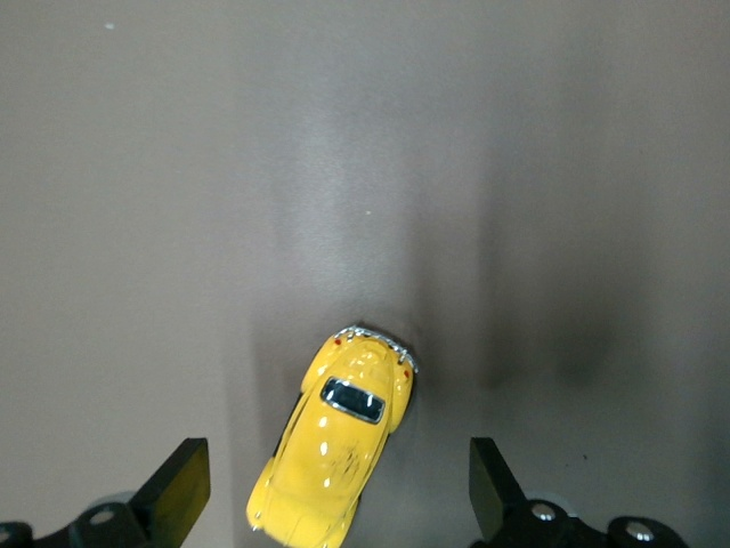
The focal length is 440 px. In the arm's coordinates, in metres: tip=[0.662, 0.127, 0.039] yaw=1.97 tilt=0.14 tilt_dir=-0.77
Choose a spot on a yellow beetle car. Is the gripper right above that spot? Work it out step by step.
Yellow beetle car: pixel (358, 379)
Going straight down, the gripper lands at: (342, 441)
Error right in the picture: about 0.004 m
Error up in the picture: about 0.021 m
Picture right, in the arm's axes = (cos(yaw), sin(yaw)) = (cos(1.97), sin(1.97)) = (-0.389, 0.921)
Picture up, in the arm's axes = (-sin(yaw), cos(yaw)) = (-0.921, -0.389)
Move = error right * picture right + error up * picture up = 0.004 * (-0.389, 0.921) + 0.021 * (-0.921, -0.389) = (-0.021, -0.004) m
New position = tip + move = (0.662, 0.127) + (-0.021, -0.004) = (0.641, 0.123) m
Length of the move = sqrt((-0.021)^2 + (-0.004)^2) = 0.021 m
Lined up (within 0.02 m)? 0.021 >= 0.02, so no
